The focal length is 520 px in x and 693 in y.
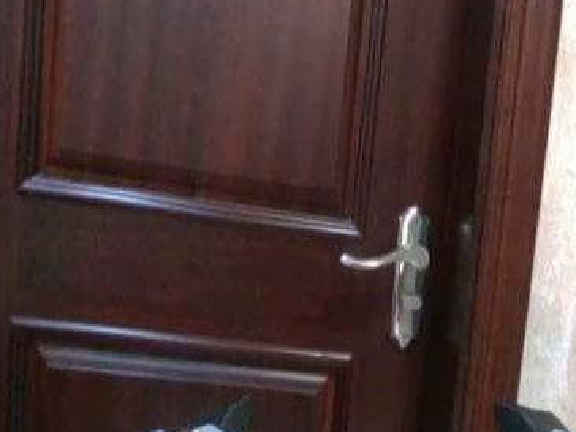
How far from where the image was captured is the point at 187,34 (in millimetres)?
672

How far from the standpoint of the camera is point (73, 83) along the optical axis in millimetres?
672

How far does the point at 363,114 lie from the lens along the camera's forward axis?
678 mm

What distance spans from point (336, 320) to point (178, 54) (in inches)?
12.91

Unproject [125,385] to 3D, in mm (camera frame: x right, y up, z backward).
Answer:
(-207, -165, -689)

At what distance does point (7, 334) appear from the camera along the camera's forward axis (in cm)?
68.2

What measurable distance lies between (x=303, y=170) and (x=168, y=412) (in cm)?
29.7

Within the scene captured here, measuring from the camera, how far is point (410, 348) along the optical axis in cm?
68.9

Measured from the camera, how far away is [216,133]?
2.223 ft

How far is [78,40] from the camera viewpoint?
0.670 metres

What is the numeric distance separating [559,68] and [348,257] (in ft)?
1.006

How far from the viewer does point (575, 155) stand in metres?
0.592

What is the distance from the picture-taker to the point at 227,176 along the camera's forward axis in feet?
2.230

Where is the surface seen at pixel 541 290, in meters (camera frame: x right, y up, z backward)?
(0.314, -0.068, -0.599)

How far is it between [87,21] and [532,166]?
55.3 centimetres

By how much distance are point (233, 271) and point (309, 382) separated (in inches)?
5.96

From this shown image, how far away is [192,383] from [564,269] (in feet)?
1.602

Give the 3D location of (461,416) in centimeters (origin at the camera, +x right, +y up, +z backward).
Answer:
(21.0, -18.2, -59.4)
